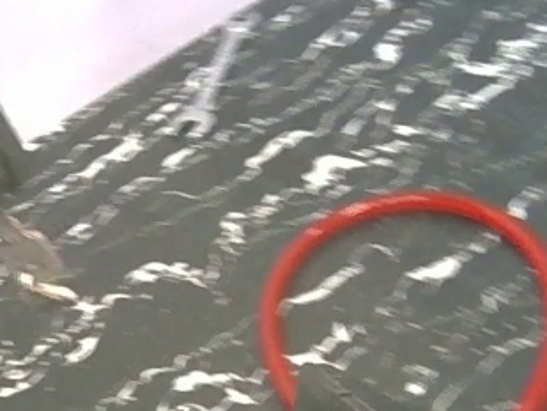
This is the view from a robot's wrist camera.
Operator: Guess how far the surface at x=477, y=275 is from the lens. Measure in cm.
Robot: 48.1 centimetres
Operator: Which of the surface at x=427, y=399 and the surface at x=232, y=277 is the camera farther from?
Robot: the surface at x=232, y=277
Operator: Between the surface at x=507, y=392 and the surface at x=284, y=22, which is nearer the lens?
Robot: the surface at x=507, y=392
Operator: Please report the distance between the lens and the surface at x=124, y=41. Measure in cm.
Robot: 79.4 centimetres
Operator: In this picture, how far from the camera is the surface at x=445, y=23? Measure in cm.
Robot: 67.4 centimetres
Operator: How far apart, point to point, are the surface at x=284, y=22 and the surface at x=232, y=277? Measure in cm.
Robot: 30.9 centimetres
